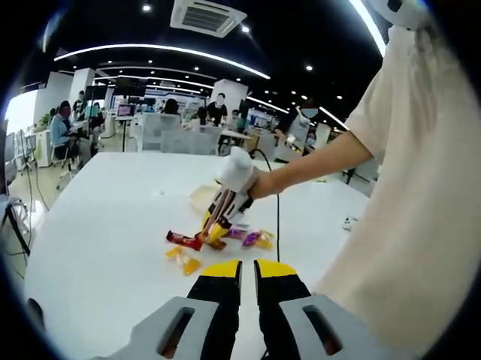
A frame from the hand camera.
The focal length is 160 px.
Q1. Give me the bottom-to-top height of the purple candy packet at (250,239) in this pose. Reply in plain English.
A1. As it sits, the purple candy packet at (250,239) is 0.02m tall.

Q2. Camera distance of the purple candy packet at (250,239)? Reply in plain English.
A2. By my estimate, the purple candy packet at (250,239) is 0.44m from the camera.

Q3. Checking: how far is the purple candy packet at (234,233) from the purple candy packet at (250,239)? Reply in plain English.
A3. The 3D distance between the purple candy packet at (234,233) and the purple candy packet at (250,239) comes to 0.05m.

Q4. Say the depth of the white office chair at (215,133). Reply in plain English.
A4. The white office chair at (215,133) has a depth from the camera of 2.43m.

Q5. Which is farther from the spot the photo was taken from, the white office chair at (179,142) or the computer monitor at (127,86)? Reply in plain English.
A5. Comparing how far the white office chair at (179,142) and the computer monitor at (127,86) are from the camera, the farther is the computer monitor.

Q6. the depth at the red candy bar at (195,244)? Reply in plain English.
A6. From where the picture was taken, the red candy bar at (195,244) is about 0.38m away.

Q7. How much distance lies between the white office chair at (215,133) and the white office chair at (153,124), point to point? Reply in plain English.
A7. Straight-line distance, the white office chair at (215,133) to the white office chair at (153,124): 1.03m.

